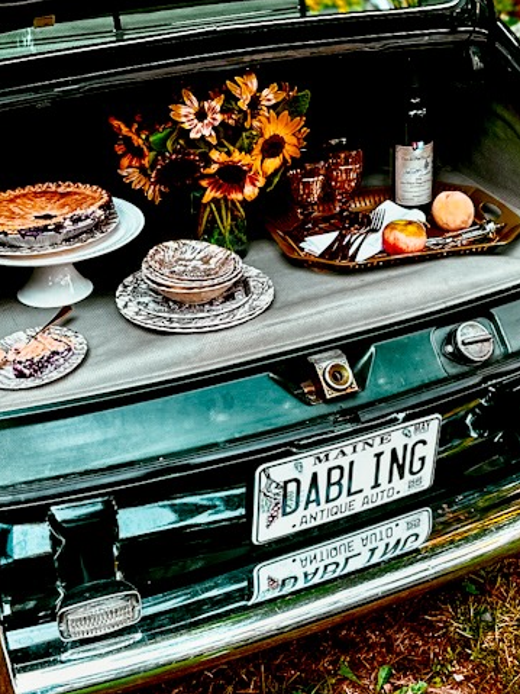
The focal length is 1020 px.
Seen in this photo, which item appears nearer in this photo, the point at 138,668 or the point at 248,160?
the point at 138,668

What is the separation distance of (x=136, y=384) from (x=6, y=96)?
2.33ft

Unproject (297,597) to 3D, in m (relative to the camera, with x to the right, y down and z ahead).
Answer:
(0.07, 0.47, 2.06)

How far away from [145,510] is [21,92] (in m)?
0.95

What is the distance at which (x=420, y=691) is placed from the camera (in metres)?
2.50

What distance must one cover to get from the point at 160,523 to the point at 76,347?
1.51ft

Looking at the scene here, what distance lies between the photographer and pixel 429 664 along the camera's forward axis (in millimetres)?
2572

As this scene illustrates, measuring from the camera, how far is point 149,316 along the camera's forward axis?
7.57 feet

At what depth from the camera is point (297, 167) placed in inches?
111

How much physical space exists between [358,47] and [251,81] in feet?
0.97

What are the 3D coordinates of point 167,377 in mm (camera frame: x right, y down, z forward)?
(-179, 55, 2007)

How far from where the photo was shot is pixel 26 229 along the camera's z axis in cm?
235

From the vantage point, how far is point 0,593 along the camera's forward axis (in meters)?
1.89

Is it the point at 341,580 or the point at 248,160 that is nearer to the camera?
the point at 341,580

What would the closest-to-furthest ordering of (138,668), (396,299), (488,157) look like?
(138,668), (396,299), (488,157)

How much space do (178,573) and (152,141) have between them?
113 centimetres

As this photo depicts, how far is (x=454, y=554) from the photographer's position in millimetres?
2166

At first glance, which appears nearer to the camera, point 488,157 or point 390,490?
point 390,490

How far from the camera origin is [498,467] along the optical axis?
224 cm

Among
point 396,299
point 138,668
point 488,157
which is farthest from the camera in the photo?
point 488,157

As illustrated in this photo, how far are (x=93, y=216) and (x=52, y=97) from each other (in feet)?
1.02

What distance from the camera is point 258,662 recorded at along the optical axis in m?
2.57

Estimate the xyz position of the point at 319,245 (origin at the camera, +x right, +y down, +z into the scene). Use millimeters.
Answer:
(155, -266, 2653)
